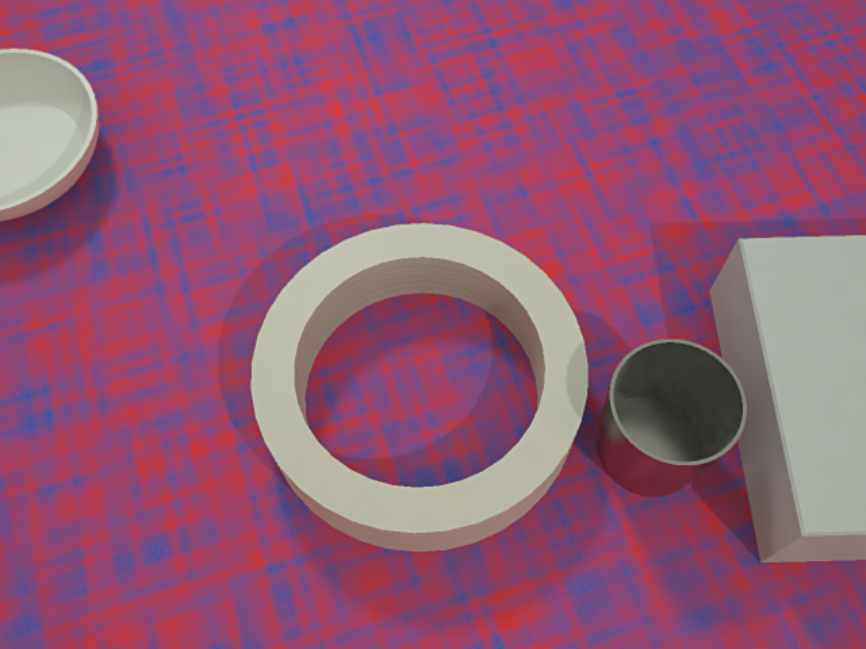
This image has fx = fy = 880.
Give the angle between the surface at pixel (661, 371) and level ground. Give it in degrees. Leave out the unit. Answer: 86
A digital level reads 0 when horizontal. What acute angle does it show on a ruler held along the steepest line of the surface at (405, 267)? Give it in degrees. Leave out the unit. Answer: 90
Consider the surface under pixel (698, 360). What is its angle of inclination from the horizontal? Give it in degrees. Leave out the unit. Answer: 88
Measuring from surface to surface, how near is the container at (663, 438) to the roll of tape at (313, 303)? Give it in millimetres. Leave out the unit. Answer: 5
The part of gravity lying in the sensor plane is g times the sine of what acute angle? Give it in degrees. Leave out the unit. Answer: 27
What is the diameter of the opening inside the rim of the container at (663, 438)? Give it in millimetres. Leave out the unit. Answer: 35
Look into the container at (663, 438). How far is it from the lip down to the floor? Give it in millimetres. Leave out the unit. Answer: 35
